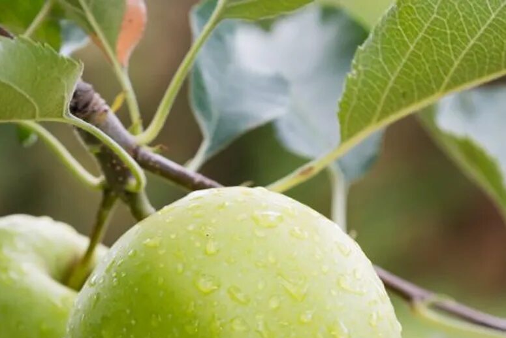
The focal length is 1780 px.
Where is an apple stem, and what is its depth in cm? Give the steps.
Location: (94, 241)
Opposite edges: (74, 289), (113, 191)
Size in the image = sqrt((113 - 74)^2 + (289 - 191)^2) = 105 px
True size: about 2.7 cm
Depth = focal length * true size / size in the image = 1780 * 2.7 / 105 = 45.8 cm
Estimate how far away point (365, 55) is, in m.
0.43
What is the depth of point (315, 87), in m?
0.60
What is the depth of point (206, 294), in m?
0.37
